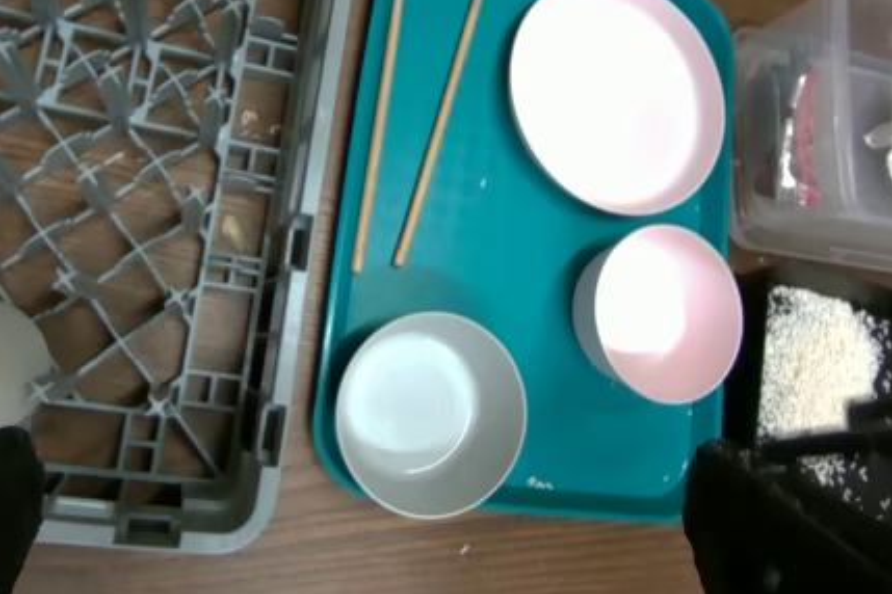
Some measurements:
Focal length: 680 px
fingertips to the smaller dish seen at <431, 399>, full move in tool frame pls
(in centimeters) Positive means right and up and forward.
(4.3, -22.7, 27.9)
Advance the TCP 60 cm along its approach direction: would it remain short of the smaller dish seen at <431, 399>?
No.
